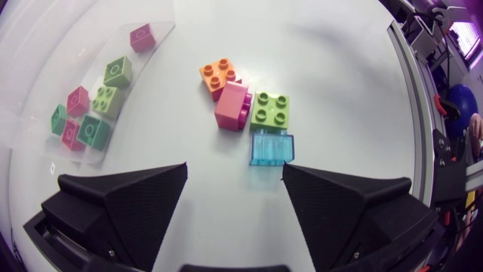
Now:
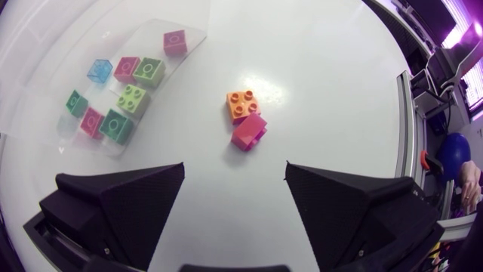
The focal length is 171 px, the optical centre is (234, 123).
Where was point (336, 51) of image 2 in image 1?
[316, 11]
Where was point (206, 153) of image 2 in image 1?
[188, 139]
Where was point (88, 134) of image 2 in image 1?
[68, 147]
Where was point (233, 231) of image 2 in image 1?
[238, 229]
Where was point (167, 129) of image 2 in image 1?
[144, 123]
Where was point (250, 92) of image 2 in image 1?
[224, 60]
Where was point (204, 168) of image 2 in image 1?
[189, 158]
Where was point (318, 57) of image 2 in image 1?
[297, 18]
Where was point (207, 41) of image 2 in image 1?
[177, 29]
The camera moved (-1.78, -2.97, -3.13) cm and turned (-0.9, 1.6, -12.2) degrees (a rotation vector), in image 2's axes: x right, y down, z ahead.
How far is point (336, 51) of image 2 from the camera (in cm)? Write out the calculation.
In image 1: (316, 11)
Lens distortion: too large to triangulate
Depth by eye ≈ 26.4 cm
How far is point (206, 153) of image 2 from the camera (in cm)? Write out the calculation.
In image 1: (188, 139)
Lens distortion: small
With the camera's turn undone = (188, 139) rotated by (0.9, -1.6, 12.2) degrees = (181, 126)
Parallax in y = 126 - 153 = -27 px
Pixels from centre = 126 - 123 = 3 px
Depth = (focal length × move down - pixels from centre × move ahead) / parallax = (171 × (-2.97) - 3 × (-3.13)) / (-27) = (-507.87 - (-9.39)) / (-27) = -498.48 / (-27) = 18.5 cm
